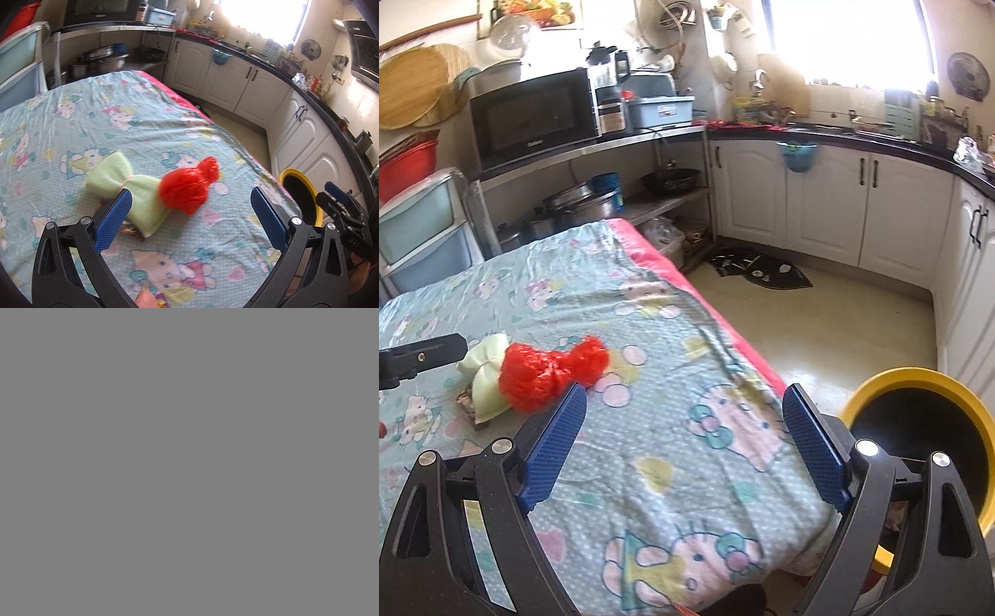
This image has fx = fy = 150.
### What's the depth of the spot at pixel column 185, row 97 in this frame?
Options: 156.2 cm | 90.2 cm | 52.1 cm
156.2 cm

### What's the depth of the spot at pixel column 164, row 217 in this frame?
Options: 18.6 cm | 40.0 cm | 8.6 cm | 86.1 cm
18.6 cm

### What's the depth of the crumpled red plastic bag at column 187, row 185 in this frame?
Options: 18.2 cm | 29.9 cm
18.2 cm

### What's the depth of the small dark wrapper at column 130, row 231 in this frame?
Options: 8.0 cm | 11.5 cm | 16.5 cm
16.5 cm

